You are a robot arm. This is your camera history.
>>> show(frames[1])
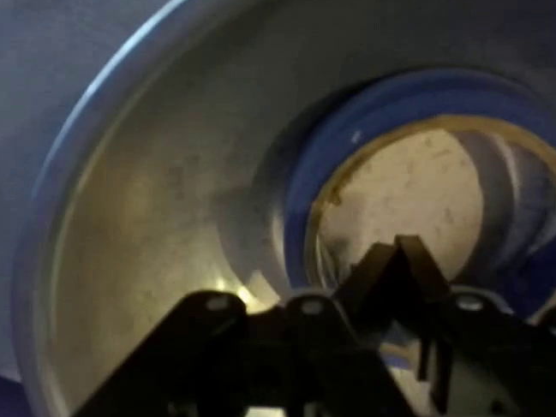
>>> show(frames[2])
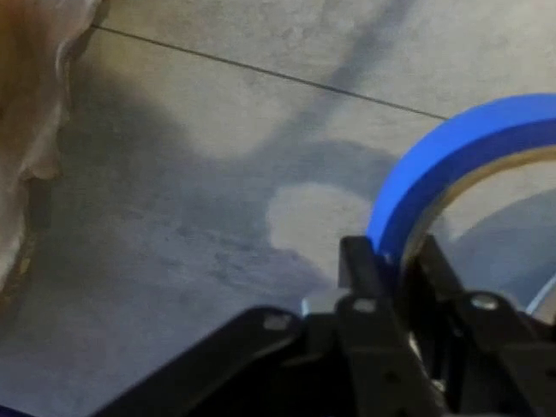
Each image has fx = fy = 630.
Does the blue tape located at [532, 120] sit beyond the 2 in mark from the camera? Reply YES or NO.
YES

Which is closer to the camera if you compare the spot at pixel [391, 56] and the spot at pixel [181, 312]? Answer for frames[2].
the spot at pixel [391, 56]

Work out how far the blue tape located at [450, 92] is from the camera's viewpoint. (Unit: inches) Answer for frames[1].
6.6 in

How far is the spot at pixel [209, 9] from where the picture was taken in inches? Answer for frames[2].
11.6 in

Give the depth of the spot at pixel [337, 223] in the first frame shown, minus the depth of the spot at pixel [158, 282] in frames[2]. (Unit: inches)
-4.9 in

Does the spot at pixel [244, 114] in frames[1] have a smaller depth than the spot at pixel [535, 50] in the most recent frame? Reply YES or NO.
YES

